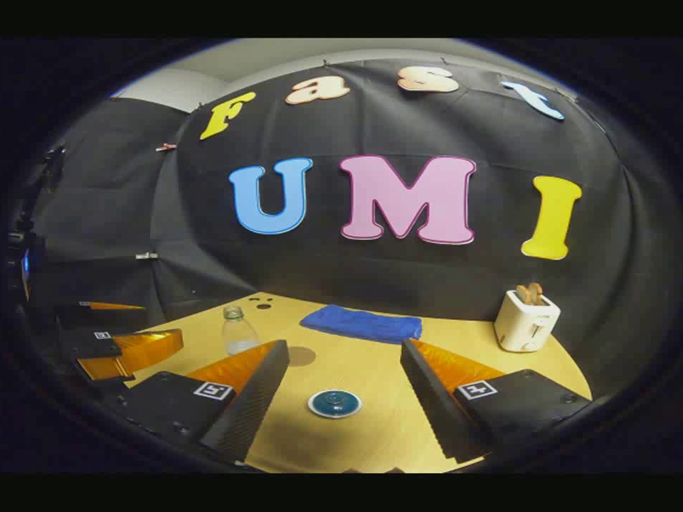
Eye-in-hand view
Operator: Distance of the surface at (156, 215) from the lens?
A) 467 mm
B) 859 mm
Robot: B
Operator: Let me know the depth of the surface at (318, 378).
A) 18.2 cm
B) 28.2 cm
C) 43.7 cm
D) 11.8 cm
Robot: C
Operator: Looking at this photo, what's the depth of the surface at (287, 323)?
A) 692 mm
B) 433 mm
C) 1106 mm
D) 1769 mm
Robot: A
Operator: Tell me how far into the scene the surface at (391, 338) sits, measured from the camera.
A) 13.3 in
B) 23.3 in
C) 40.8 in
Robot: B
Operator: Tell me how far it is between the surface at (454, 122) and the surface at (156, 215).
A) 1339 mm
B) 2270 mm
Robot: A
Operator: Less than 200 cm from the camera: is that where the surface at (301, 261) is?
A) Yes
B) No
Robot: A
